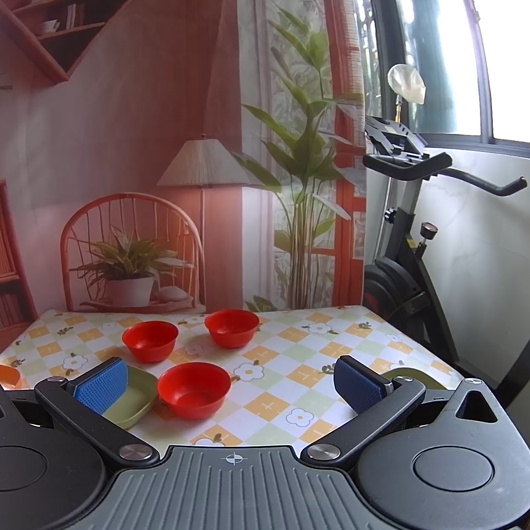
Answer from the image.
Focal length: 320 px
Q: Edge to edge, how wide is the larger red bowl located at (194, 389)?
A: 11.4 centimetres
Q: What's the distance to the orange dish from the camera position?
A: 51.7 centimetres
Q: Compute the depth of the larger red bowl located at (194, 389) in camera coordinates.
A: 53.0 centimetres
